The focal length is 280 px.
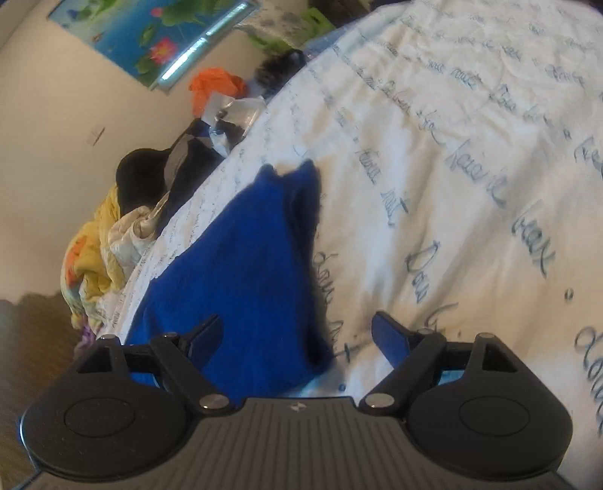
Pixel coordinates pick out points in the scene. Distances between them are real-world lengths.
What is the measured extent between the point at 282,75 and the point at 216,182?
0.454 metres

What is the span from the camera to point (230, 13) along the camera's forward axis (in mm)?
1658

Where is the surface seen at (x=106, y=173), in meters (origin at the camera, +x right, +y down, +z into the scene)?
(-1.504, -0.604, 1.765)

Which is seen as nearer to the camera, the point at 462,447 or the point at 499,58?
the point at 462,447

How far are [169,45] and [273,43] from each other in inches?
32.62

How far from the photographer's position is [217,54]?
5.902 ft

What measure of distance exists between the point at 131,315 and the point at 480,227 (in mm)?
681

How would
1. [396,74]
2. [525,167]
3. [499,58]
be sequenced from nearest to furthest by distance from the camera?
1. [525,167]
2. [499,58]
3. [396,74]

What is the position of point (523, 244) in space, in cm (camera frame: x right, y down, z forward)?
(11.1, -0.4, 10.8)

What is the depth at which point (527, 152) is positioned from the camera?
12.1 centimetres

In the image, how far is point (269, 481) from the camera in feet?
0.114

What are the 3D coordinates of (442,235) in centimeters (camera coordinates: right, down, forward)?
(8.2, -0.9, 14.7)

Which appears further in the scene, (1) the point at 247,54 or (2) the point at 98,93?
(1) the point at 247,54

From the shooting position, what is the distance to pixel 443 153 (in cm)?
17.3

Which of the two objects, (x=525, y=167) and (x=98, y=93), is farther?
(x=98, y=93)

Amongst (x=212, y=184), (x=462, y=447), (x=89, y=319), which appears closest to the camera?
(x=462, y=447)

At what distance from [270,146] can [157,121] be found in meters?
1.933

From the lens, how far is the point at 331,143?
0.287 metres

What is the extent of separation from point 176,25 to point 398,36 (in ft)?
7.200

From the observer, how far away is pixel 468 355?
7.7 cm

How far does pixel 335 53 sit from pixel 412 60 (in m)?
0.258

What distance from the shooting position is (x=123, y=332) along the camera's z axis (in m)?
0.560

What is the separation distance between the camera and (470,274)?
12.4 cm
